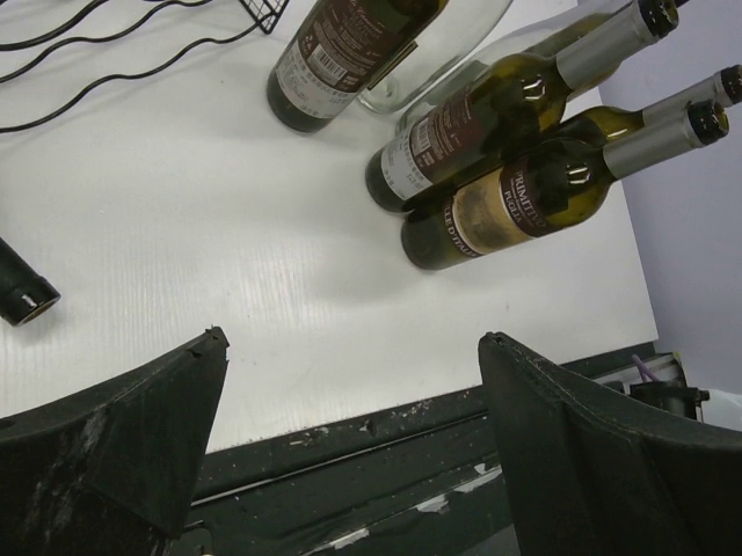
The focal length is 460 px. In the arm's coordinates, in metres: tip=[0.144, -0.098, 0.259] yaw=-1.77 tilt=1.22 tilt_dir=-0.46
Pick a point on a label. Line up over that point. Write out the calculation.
Label: pixel (421, 156)
Spot straight below the gripper: (181, 377)
Error right in the image: about 0.167 m
Error up in the image: about 0.197 m
Image right, in the arm's axes = (cos(yaw), sin(yaw)) = (cos(-1.77), sin(-1.77)) = (-0.198, -0.980)
Image up, in the arm's axes = (-sin(yaw), cos(yaw)) = (0.980, -0.198)
Move = error right * image right + error up * image up = 0.167 * (-0.198, -0.980) + 0.197 * (0.980, -0.198) = (0.160, -0.203) m
Target = tip + move = (0.144, -0.098) + (0.160, -0.203) = (0.304, -0.301) m
Length of the move = sqrt(0.160^2 + (-0.203)^2) = 0.258 m
Already lined up (within 0.02 m)? 0.258 >= 0.02, so no
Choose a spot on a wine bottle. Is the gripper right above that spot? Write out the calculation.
Wine bottle: pixel (501, 115)
Spot straight below the gripper: (181, 377)
Error right in the image: about 0.176 m
Error up in the image: about 0.195 m
Image right, in the arm's axes = (cos(yaw), sin(yaw)) = (cos(-1.77), sin(-1.77)) = (-0.198, -0.980)
Image up, in the arm's axes = (-sin(yaw), cos(yaw)) = (0.980, -0.198)
Move = error right * image right + error up * image up = 0.176 * (-0.198, -0.980) + 0.195 * (0.980, -0.198) = (0.156, -0.211) m
Target = tip + move = (0.144, -0.098) + (0.156, -0.211) = (0.300, -0.309) m
Length of the move = sqrt(0.156^2 + (-0.211)^2) = 0.262 m
Lined up (within 0.02 m)? 0.262 >= 0.02, so no
